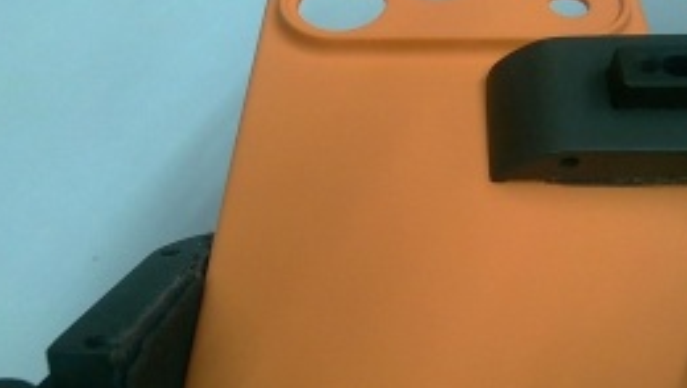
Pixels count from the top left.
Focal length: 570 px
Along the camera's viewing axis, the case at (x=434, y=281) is 8.3 centimetres out.
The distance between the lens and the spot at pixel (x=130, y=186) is 19.7 centimetres.
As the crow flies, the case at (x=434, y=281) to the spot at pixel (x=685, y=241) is 3.8 centimetres.
